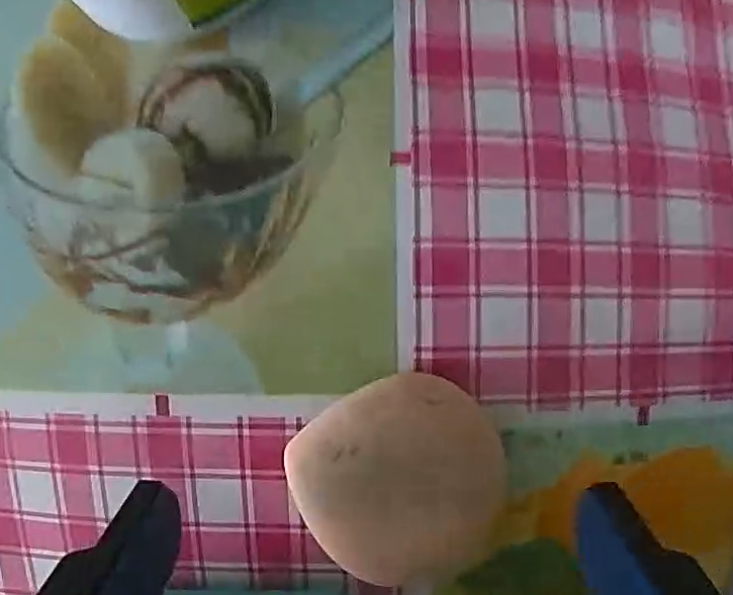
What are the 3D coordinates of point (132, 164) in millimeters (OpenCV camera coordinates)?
(-58, -33, 144)

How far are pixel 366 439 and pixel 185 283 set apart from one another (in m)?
0.057

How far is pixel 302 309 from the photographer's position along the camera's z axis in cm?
14.7

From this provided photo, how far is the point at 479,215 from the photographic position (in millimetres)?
148

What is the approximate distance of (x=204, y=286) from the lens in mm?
146

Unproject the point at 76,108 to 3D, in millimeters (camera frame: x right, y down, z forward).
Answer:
(-75, -49, 143)

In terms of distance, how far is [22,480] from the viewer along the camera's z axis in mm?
144

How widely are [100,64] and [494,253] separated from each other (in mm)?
112

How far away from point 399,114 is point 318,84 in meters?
0.021

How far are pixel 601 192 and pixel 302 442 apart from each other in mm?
96

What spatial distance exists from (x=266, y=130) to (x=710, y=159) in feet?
0.390

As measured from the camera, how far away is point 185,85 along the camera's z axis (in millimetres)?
145

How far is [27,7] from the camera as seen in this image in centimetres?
14.0

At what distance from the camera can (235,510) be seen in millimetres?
147

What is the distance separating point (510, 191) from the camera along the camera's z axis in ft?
0.485

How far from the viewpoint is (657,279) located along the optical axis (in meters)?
0.150

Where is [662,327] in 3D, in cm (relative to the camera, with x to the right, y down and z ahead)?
(7.8, 0.7, 15.0)

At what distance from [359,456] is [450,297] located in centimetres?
4.4
